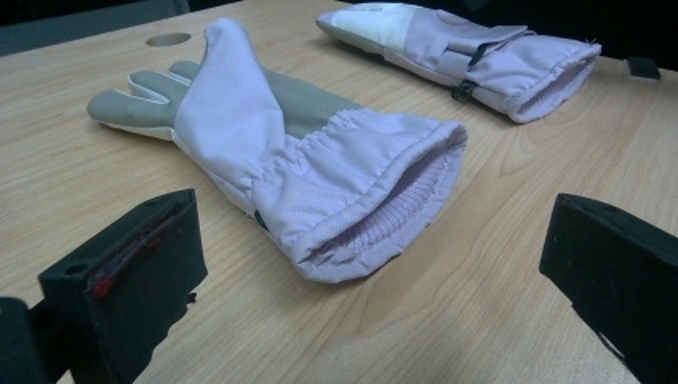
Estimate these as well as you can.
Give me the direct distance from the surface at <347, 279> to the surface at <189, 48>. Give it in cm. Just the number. 34.3
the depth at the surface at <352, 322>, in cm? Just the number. 13.5
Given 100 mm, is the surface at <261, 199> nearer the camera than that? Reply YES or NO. NO.
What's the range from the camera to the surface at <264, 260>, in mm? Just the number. 158
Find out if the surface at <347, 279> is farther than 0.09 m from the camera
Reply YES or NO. YES.
